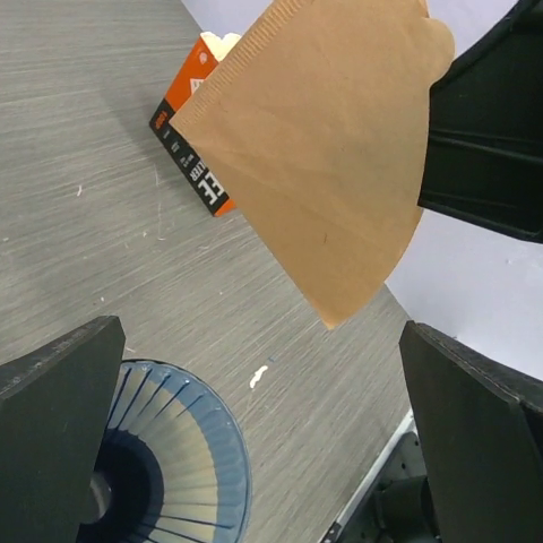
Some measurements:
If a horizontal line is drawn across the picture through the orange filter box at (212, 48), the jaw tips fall below it.
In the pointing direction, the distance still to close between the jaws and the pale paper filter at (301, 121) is 76 mm.
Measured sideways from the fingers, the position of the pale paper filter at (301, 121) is 15 mm right.
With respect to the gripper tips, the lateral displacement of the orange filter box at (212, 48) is 50 mm left.
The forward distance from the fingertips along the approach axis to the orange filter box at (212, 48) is 383 mm.
